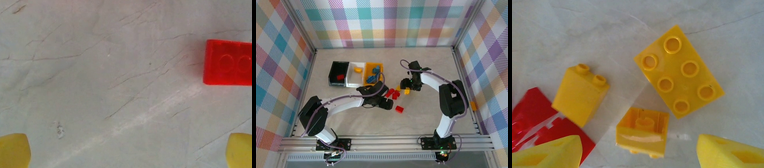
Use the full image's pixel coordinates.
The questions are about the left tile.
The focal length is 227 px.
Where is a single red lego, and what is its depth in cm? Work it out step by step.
Location: (234, 62)
Edges: (232, 85), (236, 41)
Size in pixels = sqrt((236 - 232)^2 + (85 - 41)^2) = 44 px
Physical size: about 3.1 cm
Depth = focal length * physical size / size in pixels = 227 * 3.1 / 44 = 16.0 cm
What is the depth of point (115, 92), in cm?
16.3
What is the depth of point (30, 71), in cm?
14.8
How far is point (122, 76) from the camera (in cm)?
16.4
